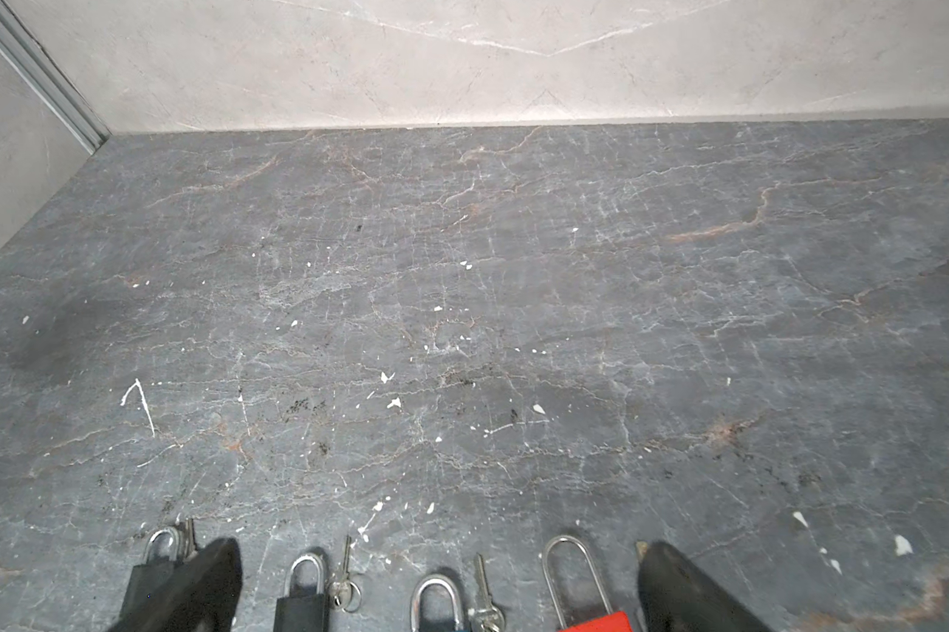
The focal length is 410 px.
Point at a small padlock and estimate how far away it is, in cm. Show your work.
Pixel: (303, 612)
Edge pixels: (276, 603), (329, 607)
Span in the image = √((329 − 276)² + (607 − 603)²) = 53 px
Physical span ≈ 3.4 cm
Distance from the camera = focal length × physical span / span in the image = 410 × 3.4 / 53 = 26.3 cm
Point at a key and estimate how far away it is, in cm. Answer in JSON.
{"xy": [485, 618], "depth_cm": 24.0}
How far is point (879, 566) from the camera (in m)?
0.225
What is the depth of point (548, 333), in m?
0.335
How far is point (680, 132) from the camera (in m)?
0.437
